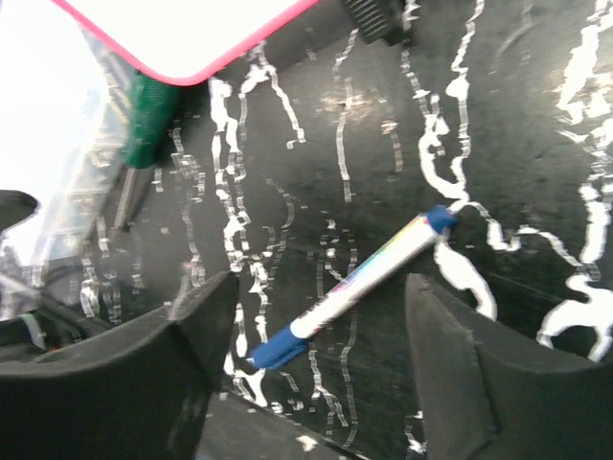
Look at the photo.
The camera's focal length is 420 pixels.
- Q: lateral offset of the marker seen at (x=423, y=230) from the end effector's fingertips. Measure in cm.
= 4.1 to the right
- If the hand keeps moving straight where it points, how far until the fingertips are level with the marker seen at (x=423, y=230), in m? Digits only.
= 0.024
